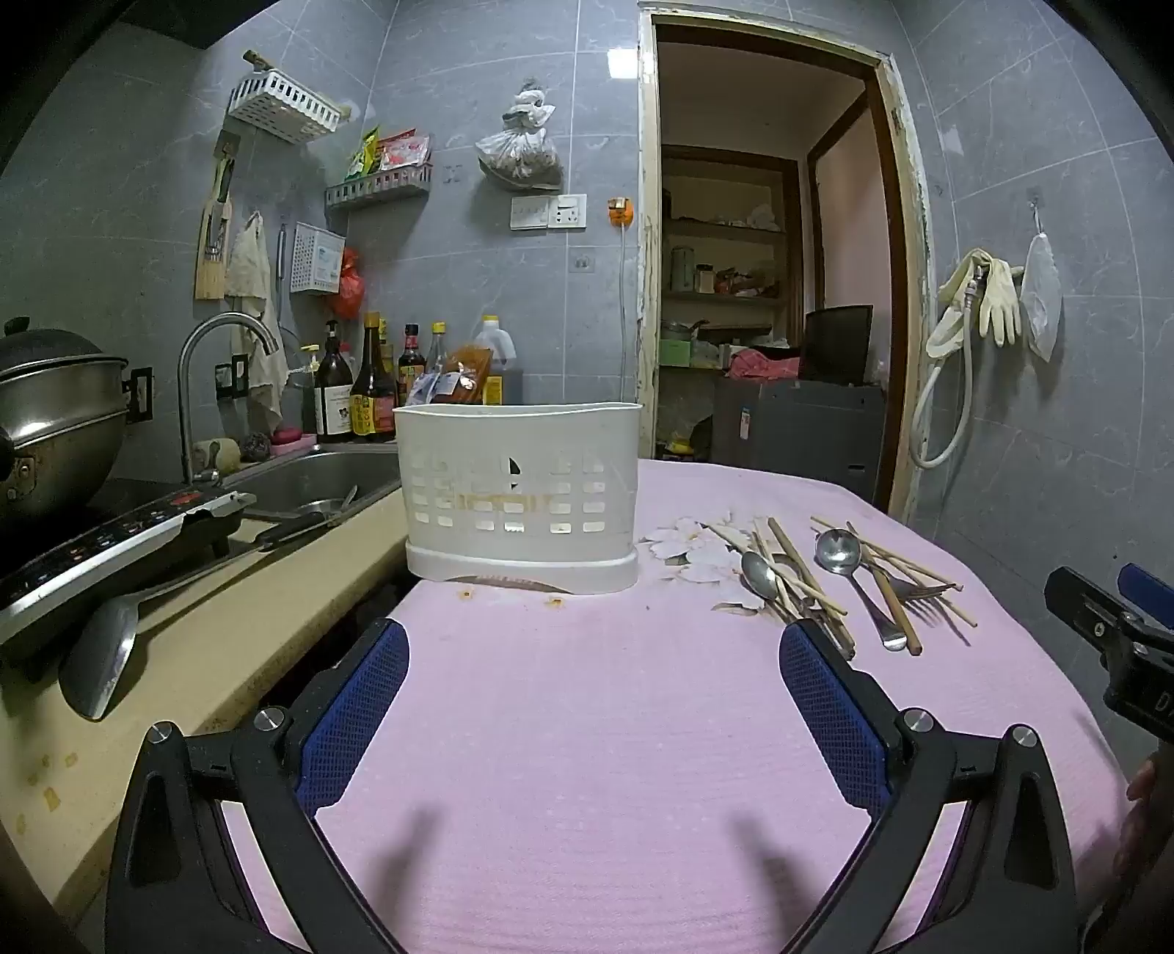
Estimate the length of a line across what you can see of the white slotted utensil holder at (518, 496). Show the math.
Physical size ≈ 17.8 cm
Edges: (403, 498), (636, 498)
Size in the image = 636 − 403 = 233 px
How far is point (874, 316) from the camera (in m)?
1.25
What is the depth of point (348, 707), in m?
0.07
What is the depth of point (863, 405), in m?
1.29
